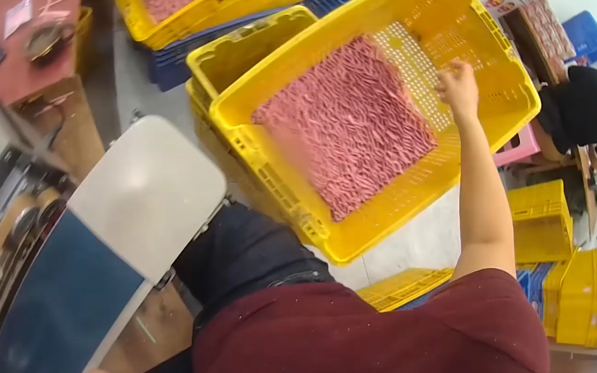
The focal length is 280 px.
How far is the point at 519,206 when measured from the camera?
130.1 cm

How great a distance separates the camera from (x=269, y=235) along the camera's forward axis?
18.64 inches

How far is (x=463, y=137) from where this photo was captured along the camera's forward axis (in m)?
0.384

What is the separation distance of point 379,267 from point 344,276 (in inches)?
6.48

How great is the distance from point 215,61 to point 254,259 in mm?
509

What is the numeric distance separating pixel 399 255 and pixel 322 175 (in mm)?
762

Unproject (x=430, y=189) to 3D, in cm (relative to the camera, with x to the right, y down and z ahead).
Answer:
(25.8, 0.3, 51.4)

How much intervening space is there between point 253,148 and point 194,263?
229 millimetres

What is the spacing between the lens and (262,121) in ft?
2.283

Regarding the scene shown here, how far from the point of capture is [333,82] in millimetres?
679

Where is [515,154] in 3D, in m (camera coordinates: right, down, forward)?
(1.340, -0.234, 1.361)

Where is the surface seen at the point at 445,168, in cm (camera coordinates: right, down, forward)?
(30.8, -4.3, 54.0)

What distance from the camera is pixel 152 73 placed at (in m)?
0.879

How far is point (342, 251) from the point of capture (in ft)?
1.845

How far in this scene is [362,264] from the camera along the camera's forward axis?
1150 millimetres

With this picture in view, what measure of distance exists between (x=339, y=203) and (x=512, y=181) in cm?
233.8

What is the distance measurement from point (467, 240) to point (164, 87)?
39.36 inches

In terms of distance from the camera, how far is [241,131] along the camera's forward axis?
500 millimetres
